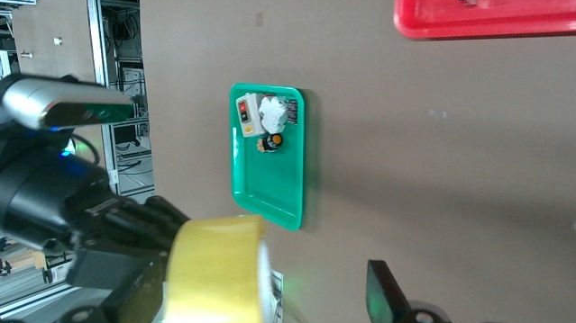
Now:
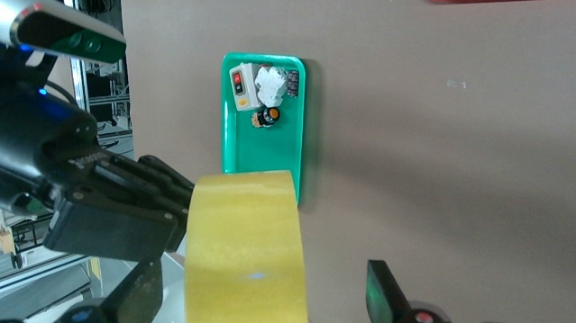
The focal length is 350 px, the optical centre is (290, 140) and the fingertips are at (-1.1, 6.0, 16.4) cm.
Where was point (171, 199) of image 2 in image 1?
[168, 237]
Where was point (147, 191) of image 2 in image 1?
[147, 232]
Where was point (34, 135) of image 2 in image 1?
[58, 192]
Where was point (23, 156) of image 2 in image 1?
[51, 209]
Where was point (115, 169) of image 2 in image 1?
[123, 214]
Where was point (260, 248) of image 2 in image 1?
[224, 284]
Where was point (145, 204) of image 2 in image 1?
[145, 244]
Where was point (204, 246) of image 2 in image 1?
[180, 283]
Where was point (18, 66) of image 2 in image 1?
[47, 133]
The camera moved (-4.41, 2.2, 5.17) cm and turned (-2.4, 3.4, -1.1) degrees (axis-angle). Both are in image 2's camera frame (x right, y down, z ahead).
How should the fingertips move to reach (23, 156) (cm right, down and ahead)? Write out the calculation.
Match in image 1: (51, 209)
Lens distortion: small, but the point shifts too little to triangulate reliably
Depth by eye ≈ 18.5 cm
Right of the camera ≈ -14.3 cm
Down from the camera ≈ 0.8 cm
From the fingertips = (right, down, depth) - fingertips = (-14.3, 0.8, 18.5) - (-1.1, 6.0, 16.4) = (-13.2, -5.2, 2.1) cm
Between the fingers? no
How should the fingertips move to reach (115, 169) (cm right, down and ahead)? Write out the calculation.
Match in image 1: (123, 214)
Lens distortion: small, but the point shifts too little to triangulate reliably
Depth by eye ≈ 21.5 cm
Right of the camera = (x - centre x) × depth / focal length = (115 - 290) × 21.5 / 350 = -10.8 cm
Down from the camera = (y - centre y) × depth / focal length = (169 - 140) × 21.5 / 350 = 1.8 cm
From the fingertips = (right, down, depth) - fingertips = (-10.8, 1.8, 21.5) - (-1.1, 6.0, 16.4) = (-9.7, -4.2, 5.1) cm
Between the fingers? no
